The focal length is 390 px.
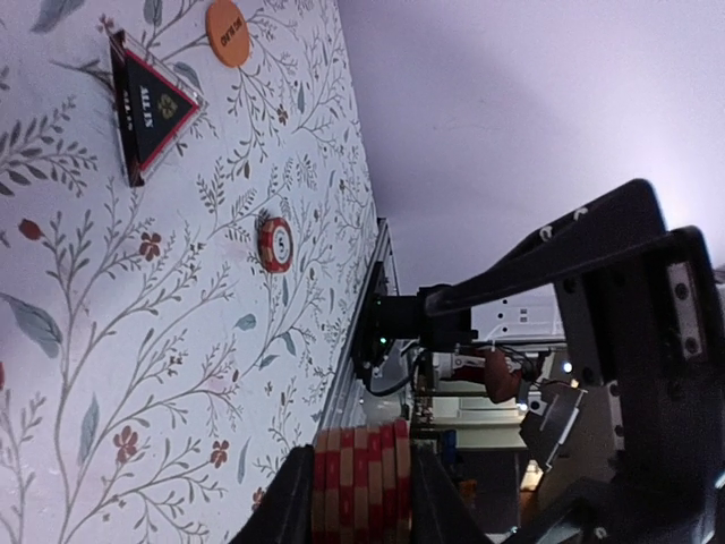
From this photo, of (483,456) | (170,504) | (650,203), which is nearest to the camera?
(650,203)

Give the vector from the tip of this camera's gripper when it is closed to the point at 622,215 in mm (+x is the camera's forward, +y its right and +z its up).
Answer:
(4, 79, 67)

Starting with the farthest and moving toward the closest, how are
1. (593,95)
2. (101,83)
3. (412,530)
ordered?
(593,95)
(101,83)
(412,530)

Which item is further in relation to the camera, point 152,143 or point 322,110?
point 322,110

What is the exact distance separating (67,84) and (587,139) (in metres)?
0.655

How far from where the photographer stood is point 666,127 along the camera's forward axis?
1.576 ft

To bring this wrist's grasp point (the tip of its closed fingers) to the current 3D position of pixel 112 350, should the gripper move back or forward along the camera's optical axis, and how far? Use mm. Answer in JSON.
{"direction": "forward", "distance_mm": 38}

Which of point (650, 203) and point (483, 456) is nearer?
point (650, 203)

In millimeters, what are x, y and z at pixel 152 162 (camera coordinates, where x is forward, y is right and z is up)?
(152, -93, 47)

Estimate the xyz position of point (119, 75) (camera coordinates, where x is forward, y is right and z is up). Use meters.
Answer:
(0.131, -0.104, 0.083)

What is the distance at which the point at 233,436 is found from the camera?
21.2 cm

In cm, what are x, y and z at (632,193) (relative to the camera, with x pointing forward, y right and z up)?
(9.7, 8.4, 2.3)

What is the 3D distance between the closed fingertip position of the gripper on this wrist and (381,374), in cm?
50.4

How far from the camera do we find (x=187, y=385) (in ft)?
0.577

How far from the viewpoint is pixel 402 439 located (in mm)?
90

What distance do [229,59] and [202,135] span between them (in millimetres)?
60

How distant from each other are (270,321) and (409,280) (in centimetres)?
51.4

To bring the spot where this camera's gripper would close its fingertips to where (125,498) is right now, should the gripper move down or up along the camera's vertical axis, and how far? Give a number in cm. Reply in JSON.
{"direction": "down", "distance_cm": 4.7}

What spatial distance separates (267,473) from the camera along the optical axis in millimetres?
246

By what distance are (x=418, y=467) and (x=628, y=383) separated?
0.344 feet

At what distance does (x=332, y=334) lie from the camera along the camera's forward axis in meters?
0.398

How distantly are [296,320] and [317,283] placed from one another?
2.37 inches

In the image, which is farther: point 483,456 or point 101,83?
point 483,456

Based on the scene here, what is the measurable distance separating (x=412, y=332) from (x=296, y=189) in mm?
275

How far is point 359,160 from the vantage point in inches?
21.21

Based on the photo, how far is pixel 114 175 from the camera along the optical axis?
136mm

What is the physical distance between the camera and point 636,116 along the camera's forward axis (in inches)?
19.11
